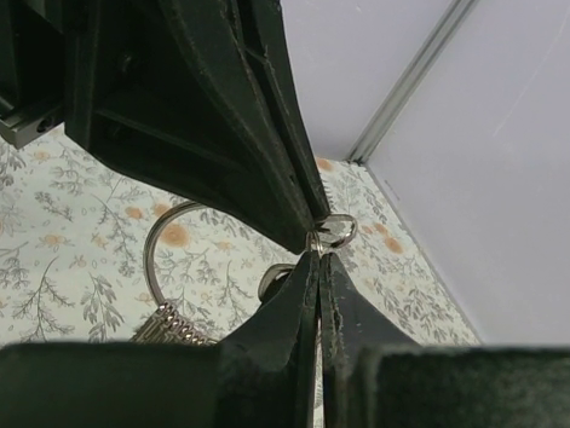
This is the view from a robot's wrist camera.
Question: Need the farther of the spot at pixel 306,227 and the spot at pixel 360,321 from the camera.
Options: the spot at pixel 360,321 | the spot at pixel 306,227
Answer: the spot at pixel 306,227

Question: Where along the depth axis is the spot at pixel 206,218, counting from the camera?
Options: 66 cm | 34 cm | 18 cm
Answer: 66 cm

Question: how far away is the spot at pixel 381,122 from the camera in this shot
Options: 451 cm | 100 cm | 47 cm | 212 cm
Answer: 100 cm

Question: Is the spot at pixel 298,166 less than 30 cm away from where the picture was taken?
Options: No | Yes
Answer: Yes

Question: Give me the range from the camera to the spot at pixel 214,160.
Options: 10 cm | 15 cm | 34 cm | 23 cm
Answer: 15 cm

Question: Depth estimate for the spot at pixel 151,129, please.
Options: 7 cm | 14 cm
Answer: 14 cm

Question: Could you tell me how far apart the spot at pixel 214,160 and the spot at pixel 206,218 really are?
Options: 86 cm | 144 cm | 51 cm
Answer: 51 cm

